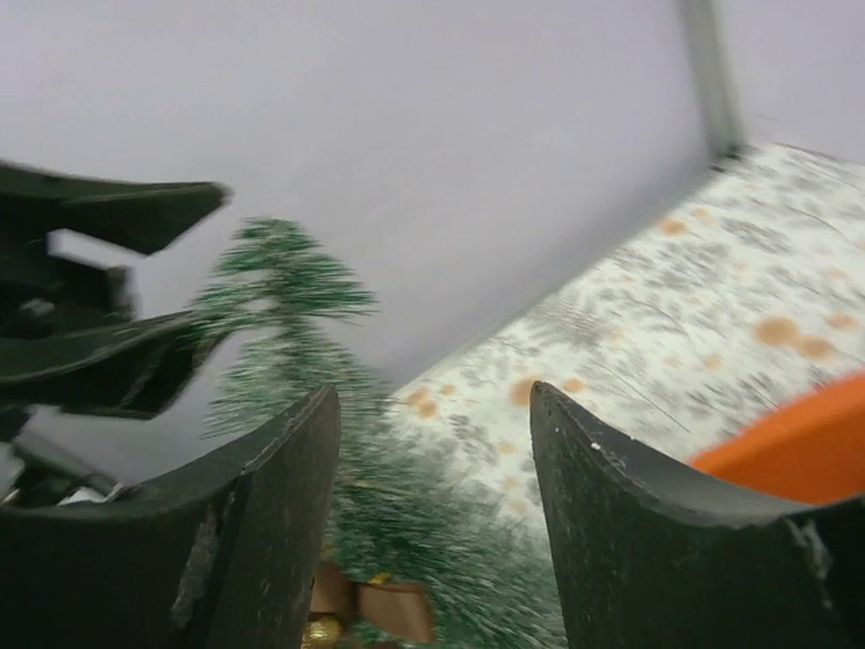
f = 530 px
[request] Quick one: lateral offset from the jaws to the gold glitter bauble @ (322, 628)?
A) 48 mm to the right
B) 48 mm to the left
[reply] B
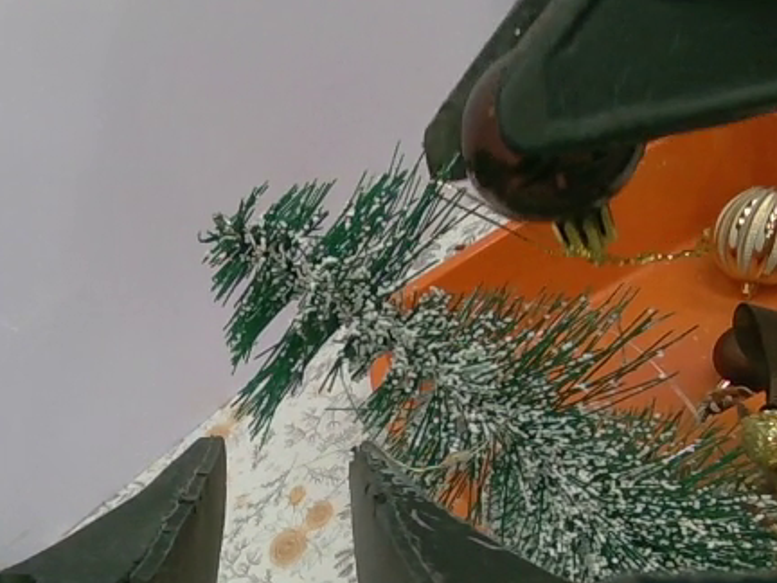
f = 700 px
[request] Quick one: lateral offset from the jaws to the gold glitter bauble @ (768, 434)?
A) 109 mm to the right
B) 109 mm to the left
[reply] A
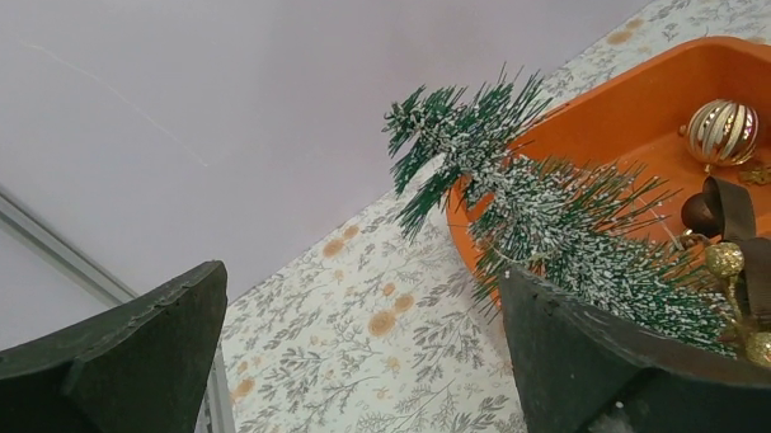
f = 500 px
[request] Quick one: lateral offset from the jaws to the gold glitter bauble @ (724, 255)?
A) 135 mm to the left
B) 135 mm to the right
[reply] B
